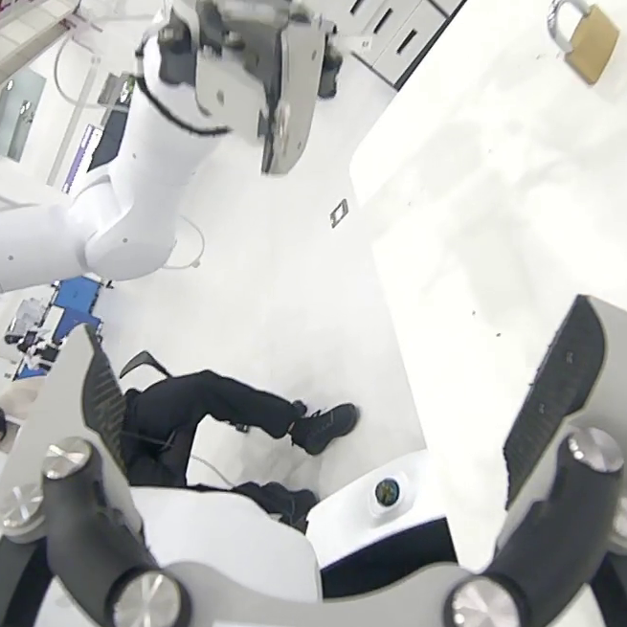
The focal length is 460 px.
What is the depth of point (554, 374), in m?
0.09
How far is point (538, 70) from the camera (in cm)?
39.2
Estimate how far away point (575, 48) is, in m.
0.33
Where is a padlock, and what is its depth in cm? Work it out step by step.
Position in the image: (588, 39)
Edges: (560, 54), (605, 13)
Apparent size = √((605 - 560)² + (54 - 13)²) = 61 px
Physical size ≈ 4.4 cm
Distance from the camera = focal length · physical size / apparent size = 460 · 4.4 / 61 = 33.2 cm
